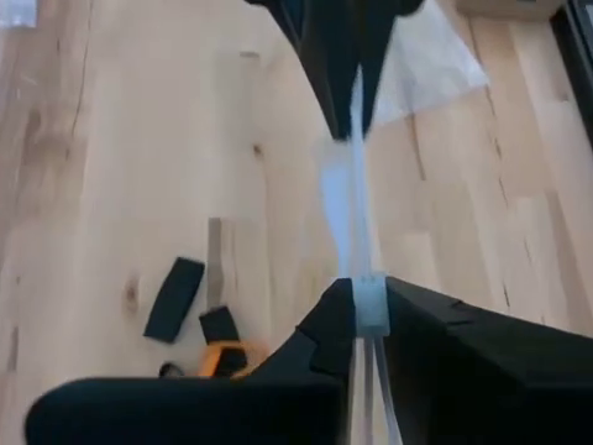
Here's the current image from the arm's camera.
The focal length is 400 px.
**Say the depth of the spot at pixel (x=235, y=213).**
About 307 mm.

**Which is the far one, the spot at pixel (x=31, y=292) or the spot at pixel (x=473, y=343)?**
I think the spot at pixel (x=31, y=292).

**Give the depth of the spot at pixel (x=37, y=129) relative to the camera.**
312 mm.

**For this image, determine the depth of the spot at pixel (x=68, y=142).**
311 mm.

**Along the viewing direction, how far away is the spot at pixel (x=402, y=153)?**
Approximately 341 mm.

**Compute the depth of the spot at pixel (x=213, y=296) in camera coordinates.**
286 mm from the camera.

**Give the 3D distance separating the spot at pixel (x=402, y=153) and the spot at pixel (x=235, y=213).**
My estimate is 151 mm.

